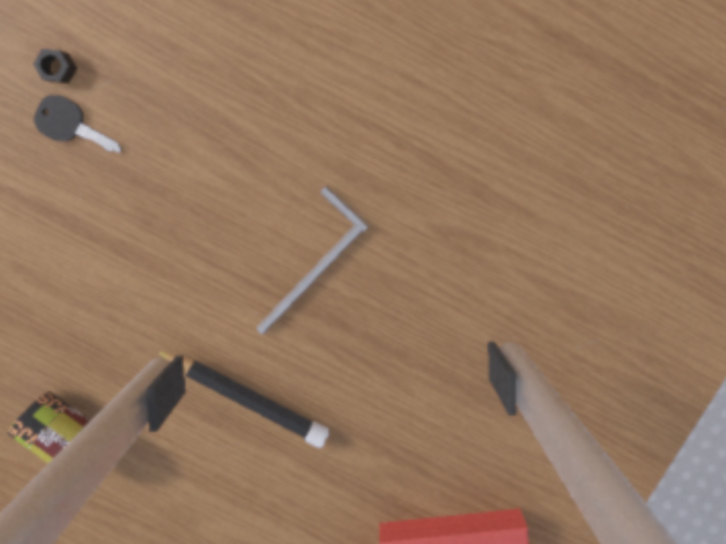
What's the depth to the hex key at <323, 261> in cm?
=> Its depth is about 26.8 cm.
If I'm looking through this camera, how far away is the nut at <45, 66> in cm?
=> Estimated at 24.7 cm.
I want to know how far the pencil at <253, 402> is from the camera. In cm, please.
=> That's 28.4 cm.
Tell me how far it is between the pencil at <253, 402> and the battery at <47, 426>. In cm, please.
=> Best guess: 10.7 cm.
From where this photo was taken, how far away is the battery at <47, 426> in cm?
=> 27.5 cm from the camera.
